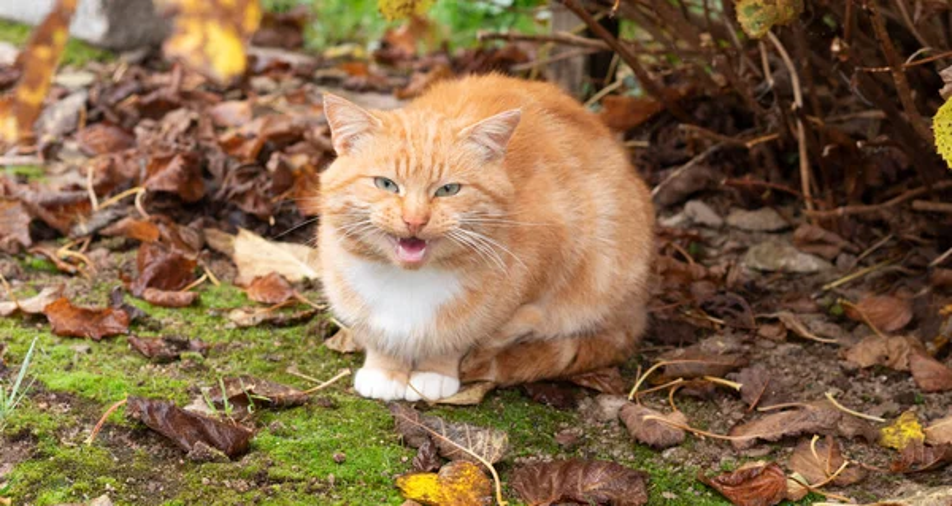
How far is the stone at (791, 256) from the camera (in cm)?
395.3
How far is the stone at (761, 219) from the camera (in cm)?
414.8
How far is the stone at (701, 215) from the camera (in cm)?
419.9
